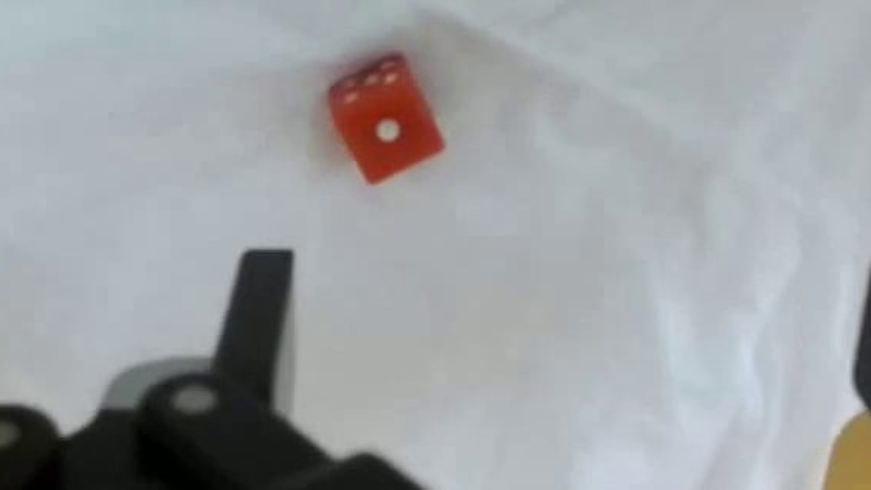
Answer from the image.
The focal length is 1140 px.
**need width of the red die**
15 millimeters

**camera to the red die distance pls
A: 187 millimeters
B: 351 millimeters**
A

